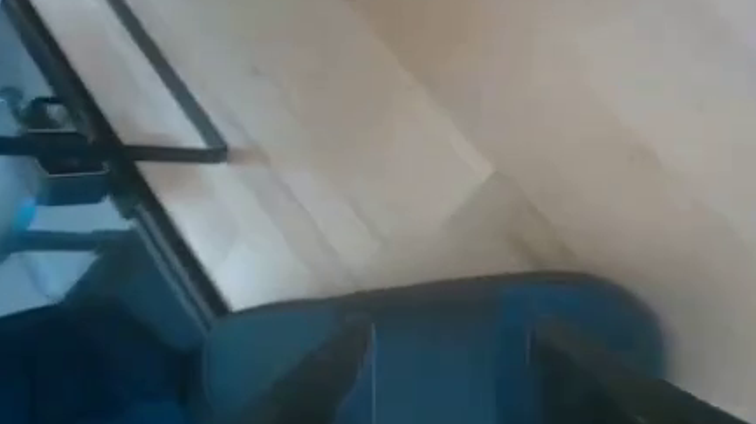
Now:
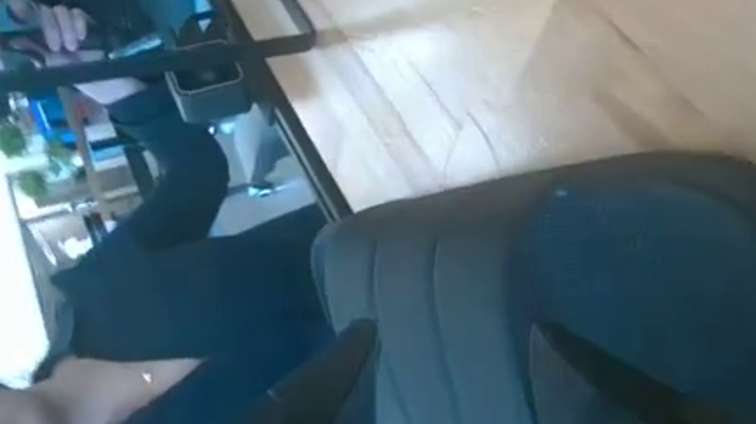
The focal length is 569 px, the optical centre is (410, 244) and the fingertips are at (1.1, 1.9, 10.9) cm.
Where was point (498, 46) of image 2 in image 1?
[431, 199]
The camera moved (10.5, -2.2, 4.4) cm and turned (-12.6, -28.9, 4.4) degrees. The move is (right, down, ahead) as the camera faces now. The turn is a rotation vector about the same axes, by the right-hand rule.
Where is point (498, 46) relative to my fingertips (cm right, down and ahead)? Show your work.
In image 1: (431, 199)
Lens distortion: small
Without the rotation = (431, 199) rotated by (12.6, 28.9, -4.4) degrees = (752, 32)
Disparity in x = 752 − 498 = 254 px
Pixels from centre = 752 − 410 = 342 px
Depth = (focal length × move right − pixels from centre × move ahead) ÷ disparity = (569 × 10.5 − 342 × 4.4) ÷ 254 = (5974.5 − 1504.8) ÷ 254 = 4469.7 ÷ 254 = 17.6 cm
Right of the camera = (x − centre x) × depth ÷ focal length = (498 − 410) × 17.6 ÷ 569 = 2.7 cm
Down from the camera = (y − centre y) × depth ÷ focal length = (46 − 244) × 17.6 ÷ 569 = -6.1 cm
Offset = (right, down, depth) − fingertips = (2.7, -6.1, 17.6) − (1.1, 1.9, 10.9) = (1.6, -8.0, 6.7) cm
If I closed now, would that point be between the fingertips? no
